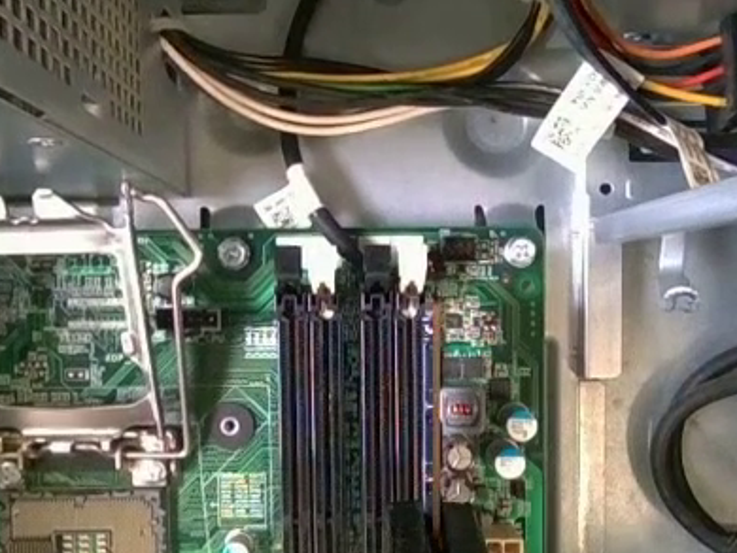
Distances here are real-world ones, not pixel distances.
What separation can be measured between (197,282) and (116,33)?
6.5 cm

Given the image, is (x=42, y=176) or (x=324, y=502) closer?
(x=42, y=176)

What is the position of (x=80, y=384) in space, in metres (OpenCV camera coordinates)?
(-0.072, 0.027, 0.187)

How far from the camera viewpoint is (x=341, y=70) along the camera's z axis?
190mm

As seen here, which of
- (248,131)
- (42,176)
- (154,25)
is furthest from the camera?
(248,131)

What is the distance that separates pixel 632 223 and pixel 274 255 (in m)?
0.080

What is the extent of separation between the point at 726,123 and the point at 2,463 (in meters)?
0.191

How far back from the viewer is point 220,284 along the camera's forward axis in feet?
0.620

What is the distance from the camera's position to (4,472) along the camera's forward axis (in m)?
0.184

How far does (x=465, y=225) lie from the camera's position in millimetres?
200

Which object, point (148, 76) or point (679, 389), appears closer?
point (148, 76)

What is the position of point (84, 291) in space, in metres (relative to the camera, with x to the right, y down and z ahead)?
(-0.071, 0.004, 0.188)

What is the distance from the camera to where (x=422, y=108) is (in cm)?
19.4

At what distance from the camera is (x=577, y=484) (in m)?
0.202

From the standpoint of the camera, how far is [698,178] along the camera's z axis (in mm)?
154

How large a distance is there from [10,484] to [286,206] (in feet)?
0.324

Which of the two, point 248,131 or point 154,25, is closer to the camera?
point 154,25

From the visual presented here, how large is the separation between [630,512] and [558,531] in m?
0.023

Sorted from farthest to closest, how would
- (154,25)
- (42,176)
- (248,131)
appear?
(248,131)
(154,25)
(42,176)

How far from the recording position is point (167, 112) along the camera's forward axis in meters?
0.180

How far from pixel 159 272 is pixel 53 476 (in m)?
0.059

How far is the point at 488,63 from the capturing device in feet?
0.618

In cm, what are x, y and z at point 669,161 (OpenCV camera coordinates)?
(7.9, -3.0, 19.4)
